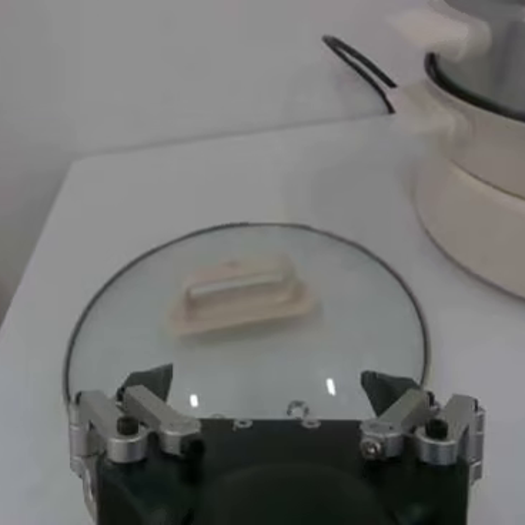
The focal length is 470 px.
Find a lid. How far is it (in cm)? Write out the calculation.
Position in the image: (267, 307)
Edge pixels: (79, 321), (422, 321)
Span in pixels = 422 - 79 = 343 px
Physical span ~ 27.6 cm
Distance = focal length * physical span / span in pixels = 470 * 27.6 / 343 = 37.8 cm
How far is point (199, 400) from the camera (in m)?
0.321
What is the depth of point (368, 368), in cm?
32.6
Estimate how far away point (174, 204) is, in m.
0.524
